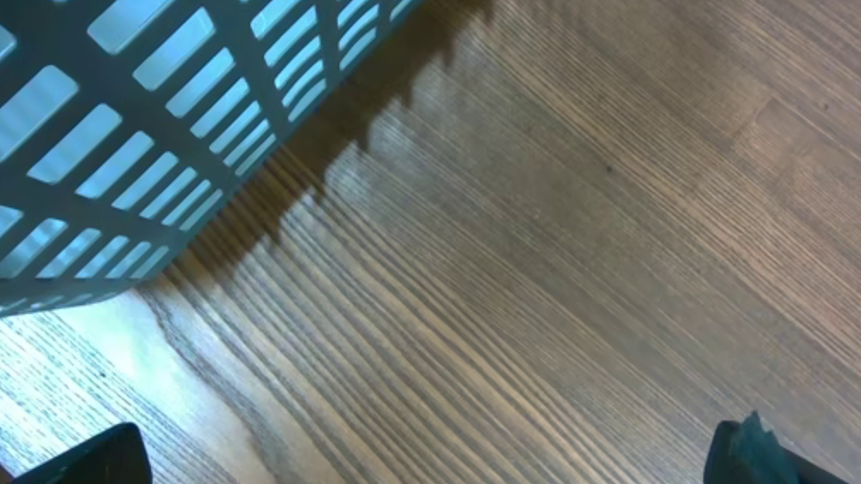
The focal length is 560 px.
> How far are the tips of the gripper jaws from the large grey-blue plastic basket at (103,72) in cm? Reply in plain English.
Close to 11.6 cm.
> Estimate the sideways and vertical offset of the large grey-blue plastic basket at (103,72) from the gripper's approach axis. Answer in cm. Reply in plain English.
You'd move 7.8 cm left and 5.4 cm up.
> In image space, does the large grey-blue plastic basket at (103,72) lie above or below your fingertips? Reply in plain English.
The large grey-blue plastic basket at (103,72) appears above the fingertips in the picture.
